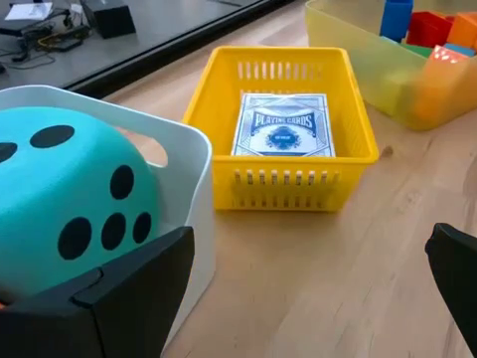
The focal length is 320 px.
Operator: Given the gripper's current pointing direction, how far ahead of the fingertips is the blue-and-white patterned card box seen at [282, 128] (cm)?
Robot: 12.1 centimetres
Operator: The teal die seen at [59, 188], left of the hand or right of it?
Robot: left
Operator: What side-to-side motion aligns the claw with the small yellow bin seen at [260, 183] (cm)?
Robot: left by 2.3 centimetres
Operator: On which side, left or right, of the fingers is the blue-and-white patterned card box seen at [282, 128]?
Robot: left
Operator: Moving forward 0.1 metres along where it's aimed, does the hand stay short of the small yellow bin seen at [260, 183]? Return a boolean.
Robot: false
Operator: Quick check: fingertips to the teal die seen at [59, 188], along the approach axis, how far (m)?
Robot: 0.015 metres
